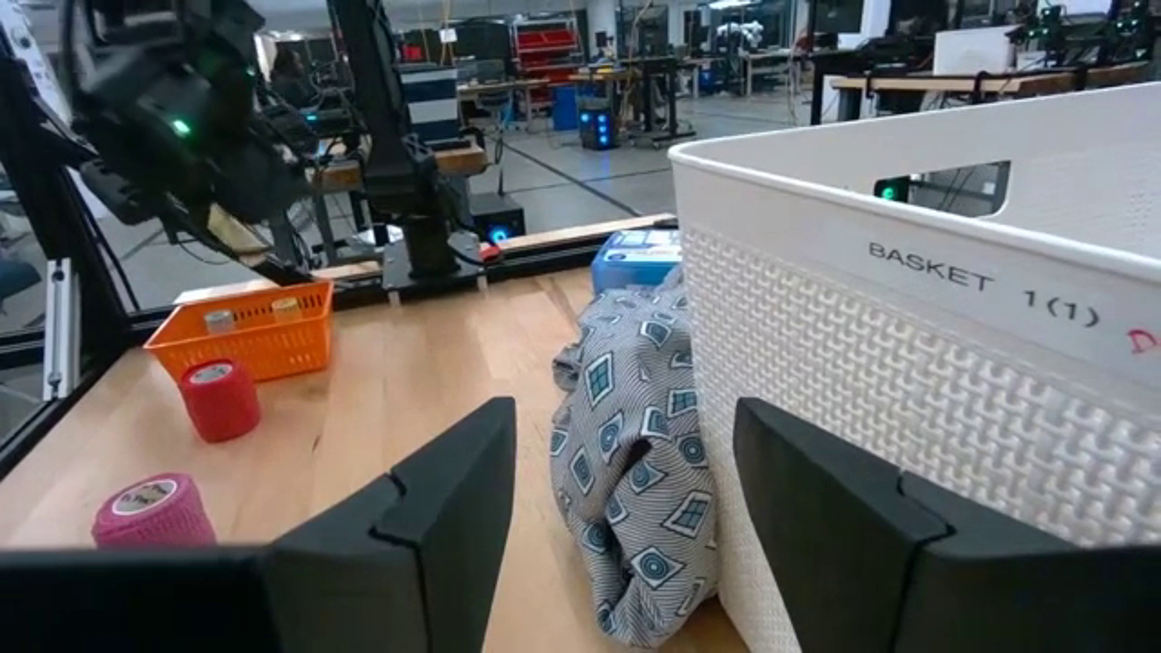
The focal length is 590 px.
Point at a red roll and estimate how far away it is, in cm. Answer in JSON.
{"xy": [220, 392], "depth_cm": 45.5}
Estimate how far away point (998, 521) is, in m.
0.062
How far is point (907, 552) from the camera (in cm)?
6.0
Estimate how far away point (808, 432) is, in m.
0.088
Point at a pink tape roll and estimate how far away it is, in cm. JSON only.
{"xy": [151, 516], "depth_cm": 30.3}
